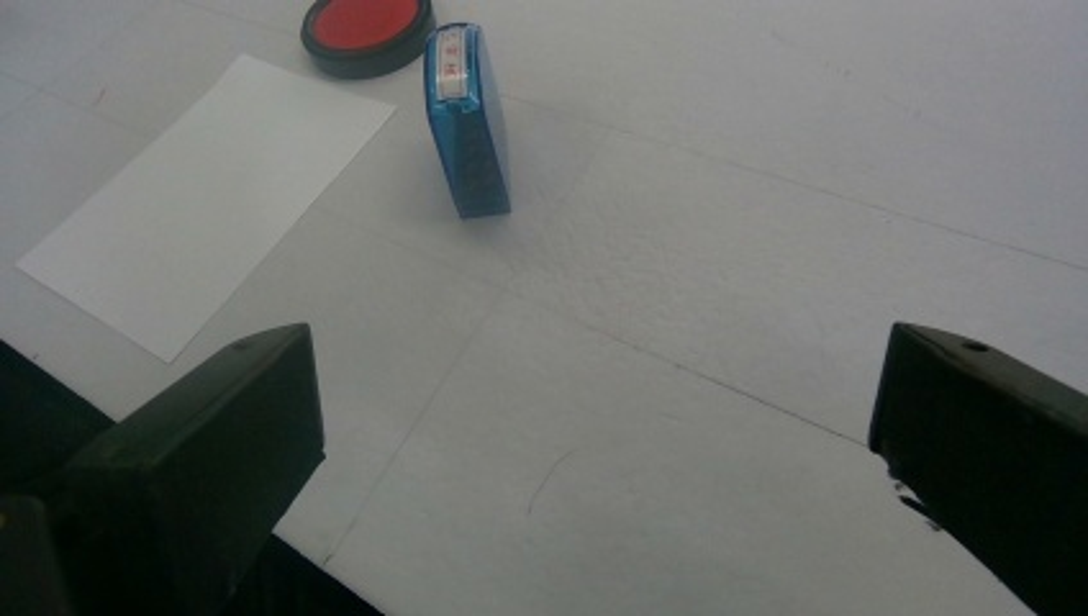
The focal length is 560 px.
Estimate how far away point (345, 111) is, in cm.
27.0
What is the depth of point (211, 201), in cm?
25.1
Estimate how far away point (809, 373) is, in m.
0.182
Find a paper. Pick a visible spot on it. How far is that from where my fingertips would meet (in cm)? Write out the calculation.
Where the fingertips would meet: pixel (587, 339), depth ≈ 11.2 cm
Paper: pixel (152, 252), depth ≈ 24.0 cm
Forward = object depth − fingertip depth = 24.0 − 11.2 = 12.8 cm
Right of the fingertips ≈ -17.8 cm
Down from the fingertips ≈ -3.0 cm
Straight-line distance = √(forward² + right² + down²) = √(12.8² + (-17.8)² + (-3.0)²) = 22.1 cm
